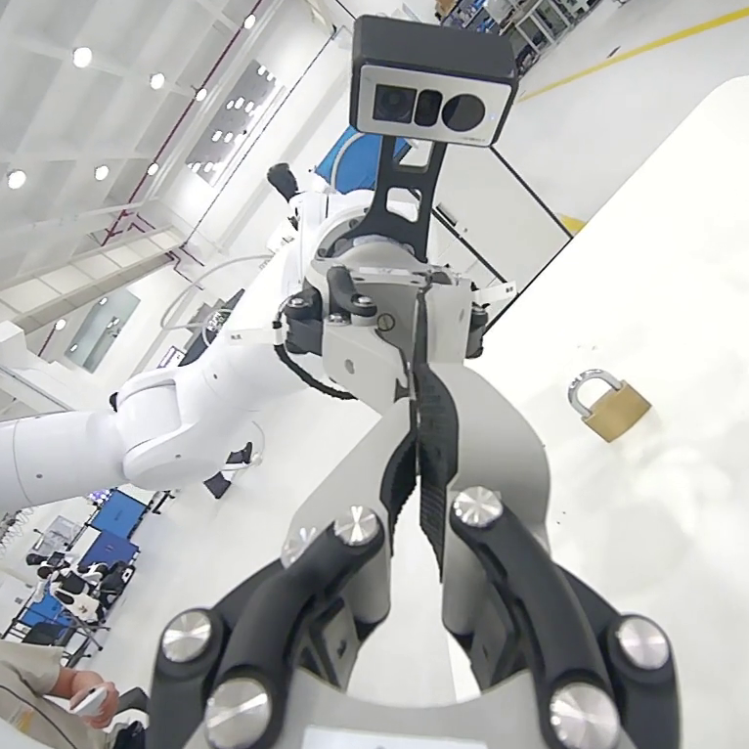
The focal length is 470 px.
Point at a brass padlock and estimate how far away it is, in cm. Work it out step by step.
Location: (609, 403)
Edges: (583, 422), (624, 381)
Span in pixels = √((624 − 583)² + (422 − 381)²) = 58 px
Real span ≈ 4.3 cm
Depth = focal length × real span ÷ span in pixels = 470 × 4.3 ÷ 58 = 34.8 cm
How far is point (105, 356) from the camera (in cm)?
564.2
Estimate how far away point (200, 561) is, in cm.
376.2
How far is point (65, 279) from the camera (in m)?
5.186
